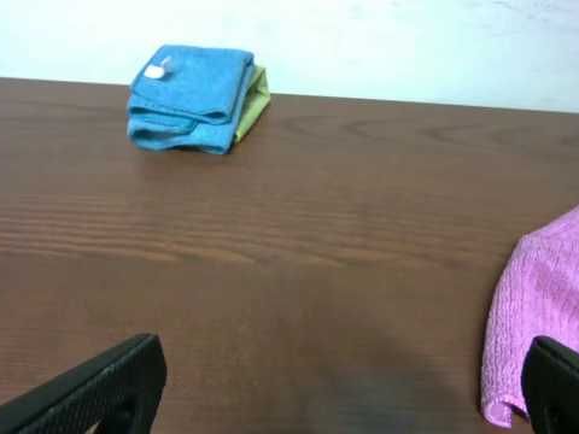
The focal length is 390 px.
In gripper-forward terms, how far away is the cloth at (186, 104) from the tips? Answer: 37.4 centimeters.
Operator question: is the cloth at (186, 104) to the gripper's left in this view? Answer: Yes.
